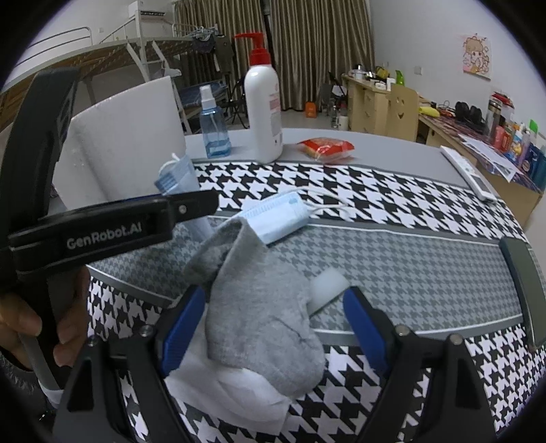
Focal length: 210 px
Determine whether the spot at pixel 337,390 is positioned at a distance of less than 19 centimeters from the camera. yes
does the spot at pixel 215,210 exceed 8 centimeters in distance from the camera yes
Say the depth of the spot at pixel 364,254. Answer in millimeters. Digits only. 175
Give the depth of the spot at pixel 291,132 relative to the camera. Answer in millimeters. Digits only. 394
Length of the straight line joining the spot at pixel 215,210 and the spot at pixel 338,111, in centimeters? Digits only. 288.7
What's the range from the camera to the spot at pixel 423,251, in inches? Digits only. 6.6
